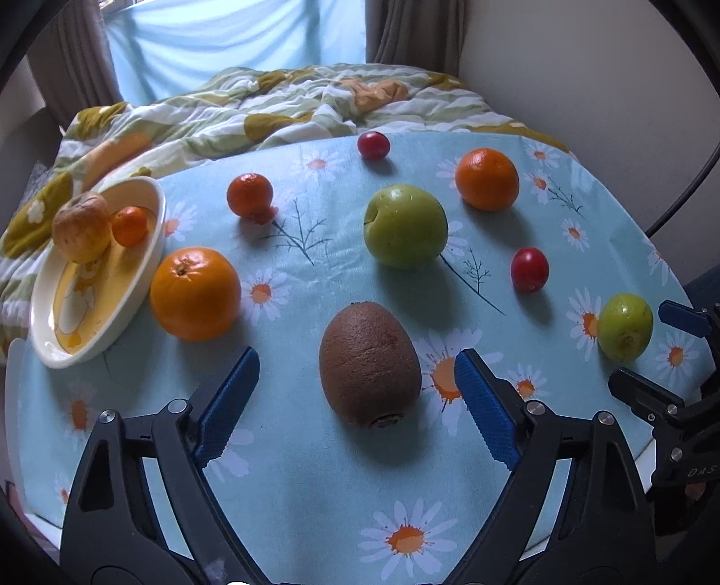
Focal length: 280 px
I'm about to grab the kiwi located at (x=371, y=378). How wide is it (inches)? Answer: Roughly 1.9 in.
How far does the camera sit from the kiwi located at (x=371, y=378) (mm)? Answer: I'd estimate 117 mm.
